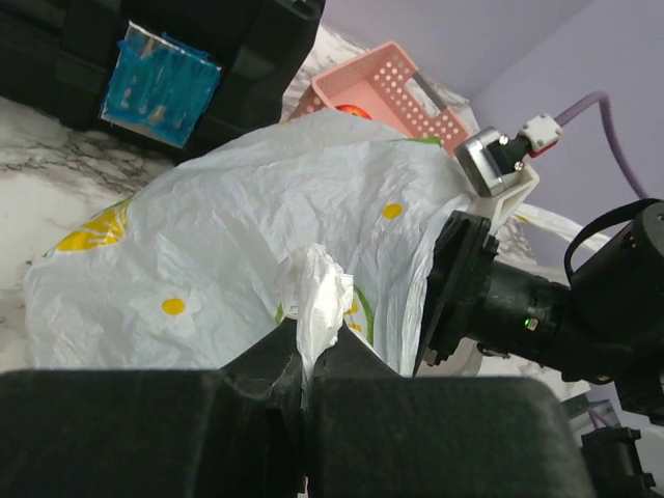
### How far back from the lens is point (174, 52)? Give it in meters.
Maybe 0.282 m.

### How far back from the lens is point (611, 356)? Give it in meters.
Maybe 0.246 m.

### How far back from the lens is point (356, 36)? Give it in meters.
Maybe 0.779 m.

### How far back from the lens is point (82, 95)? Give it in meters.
Maybe 0.307 m.

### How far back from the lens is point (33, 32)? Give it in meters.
Maybe 0.266 m.

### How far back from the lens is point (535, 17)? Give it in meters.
Maybe 0.830 m.

